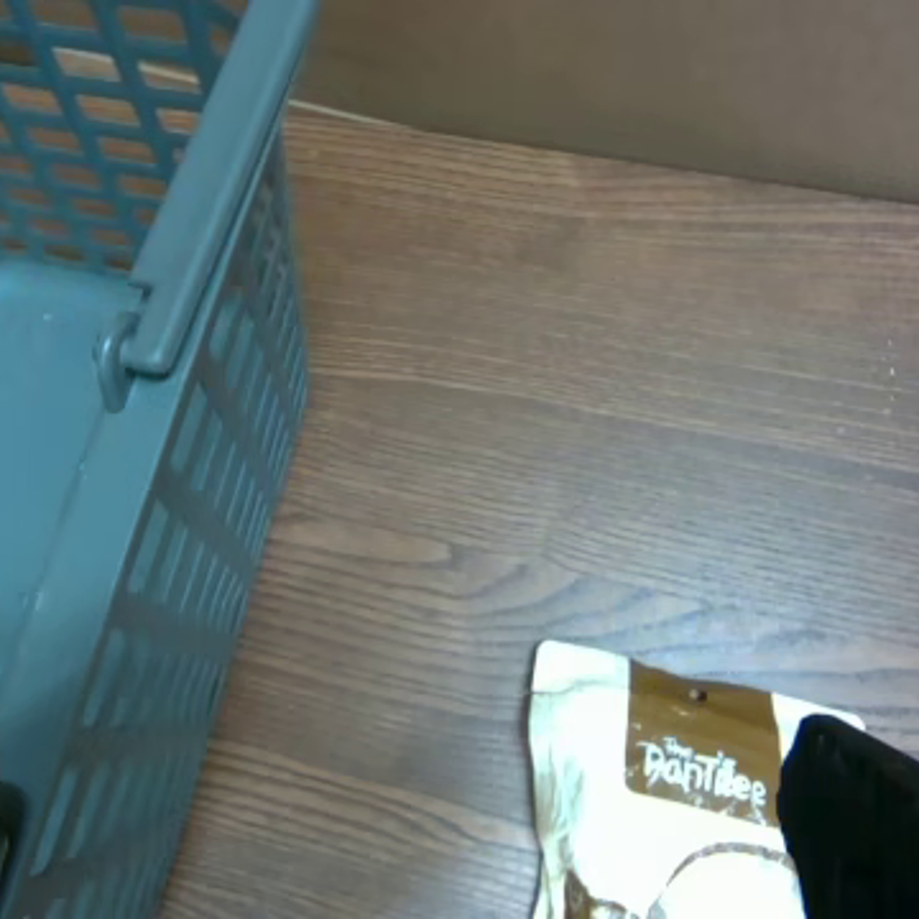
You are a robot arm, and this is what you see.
**Before grasping the packet, does the gripper need to go left?**
No.

**Please estimate how far the packet lies ahead of the gripper tips along its pointing axis. (Unit: centimeters) Reply in plain English.**
Counting only the direction the gripper points, the packet is ahead of the jaw tips by 20.5 cm.

